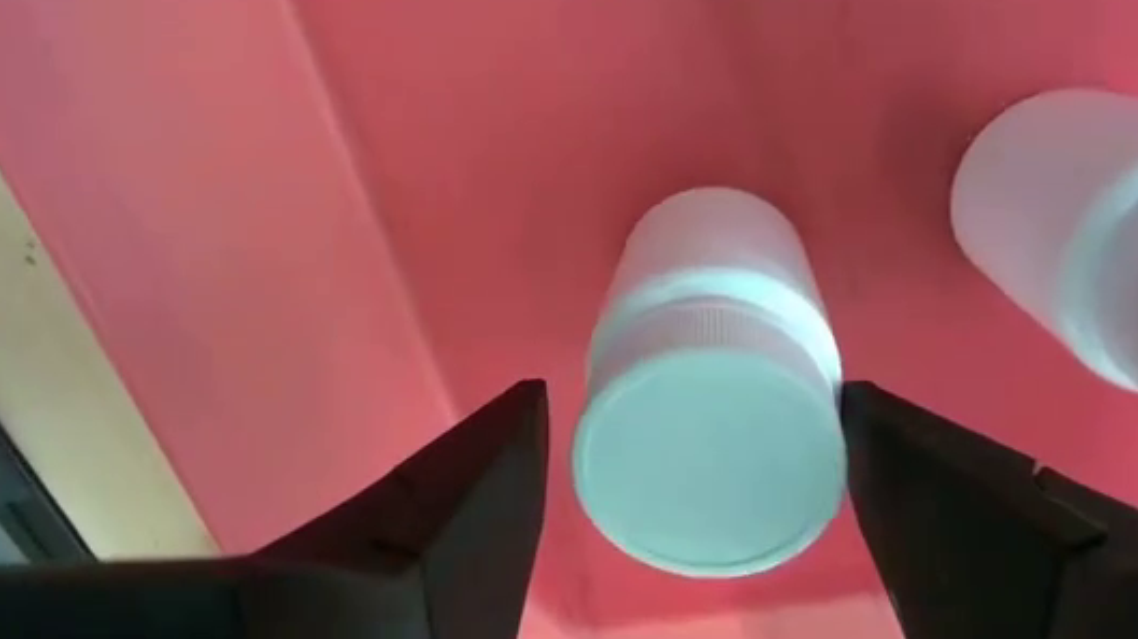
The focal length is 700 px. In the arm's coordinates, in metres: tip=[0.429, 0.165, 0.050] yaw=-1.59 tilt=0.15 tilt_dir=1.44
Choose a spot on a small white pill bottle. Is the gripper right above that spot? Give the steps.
Small white pill bottle: at (706, 392)
Where the gripper would land: (704, 404)
Gap right in the picture ≈ 0.001 m
Gap up in the picture ≈ 0.013 m
Picture right, in the arm's axes = (cos(yaw), sin(yaw)) = (cos(-1.59), sin(-1.59)) = (-0.019, -1.000)
Picture up, in the arm's axes = (-sin(yaw), cos(yaw)) = (1.000, -0.019)
Move = gap right * picture right + gap up * picture up = 0.001 * (-0.019, -1.000) + 0.013 * (1.000, -0.019) = (0.013, -0.001) m
New position = tip + move = (0.429, 0.165) + (0.013, -0.001) = (0.442, 0.164) m
Distance to move = sqrt(0.013^2 + (-0.001)^2) = 0.013 m
Lined up (within 0.02 m)? 0.013 < 0.02, so yes
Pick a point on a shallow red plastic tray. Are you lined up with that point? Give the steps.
Shallow red plastic tray: at (433, 93)
Where the gripper would land: (704, 404)
Gap right in the picture ≈ -0.062 m
Gap up in the picture ≈ 0.043 m
Picture right, in the arm's axes = (cos(yaw), sin(yaw)) = (cos(-1.59), sin(-1.59)) = (-0.019, -1.000)
Picture up, in the arm's axes = (-sin(yaw), cos(yaw)) = (1.000, -0.019)
Move = gap right * picture right + gap up * picture up = -0.062 * (-0.019, -1.000) + 0.043 * (1.000, -0.019) = (0.044, 0.061) m
New position = tip + move = (0.429, 0.165) + (0.044, 0.061) = (0.473, 0.226) m
Distance to move = sqrt(0.044^2 + 0.061^2) = 0.075 m
Lined up (within 0.02 m)? 0.075 >= 0.02, so no
